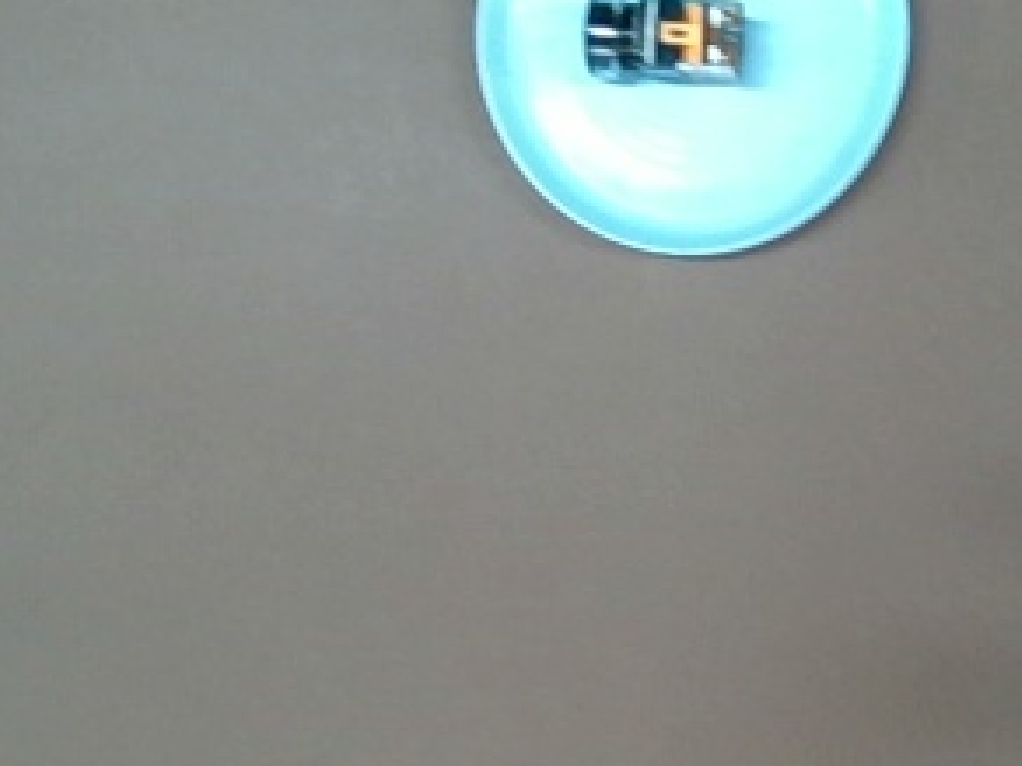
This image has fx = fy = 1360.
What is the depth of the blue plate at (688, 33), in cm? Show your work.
Actual span ≈ 18.7 cm
Opposite edges: (477, 33), (908, 33)
Span in pixels = 908 - 477 = 431 px
Distance = focal length × actual span / span in pixels = 1360 × 18.7 / 431 = 59.0 cm
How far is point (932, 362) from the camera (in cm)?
61.4
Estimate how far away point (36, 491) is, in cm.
65.9
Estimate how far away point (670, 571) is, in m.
0.64
